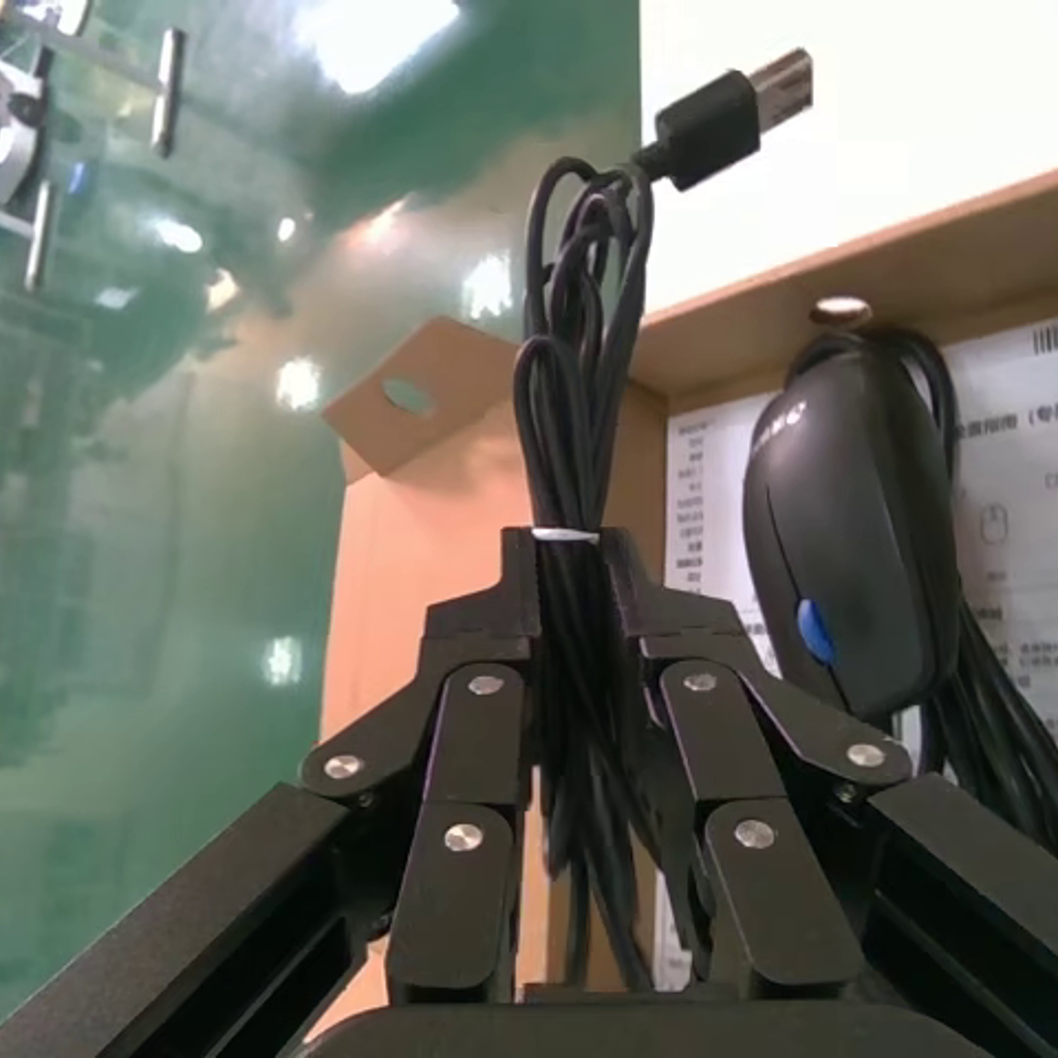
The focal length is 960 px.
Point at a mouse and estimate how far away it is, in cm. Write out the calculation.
Position in the image: (849, 541)
Edge pixels: (746, 541), (951, 521)
Size in the image = √((951 − 746)² + (541 − 521)²) = 206 px
Real size ≈ 5.3 cm
Distance from the camera = focal length × real size ÷ size in the image = 960 × 5.3 ÷ 206 = 24.7 cm
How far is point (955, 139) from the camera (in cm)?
31.1
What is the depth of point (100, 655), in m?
2.45
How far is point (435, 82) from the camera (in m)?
1.86
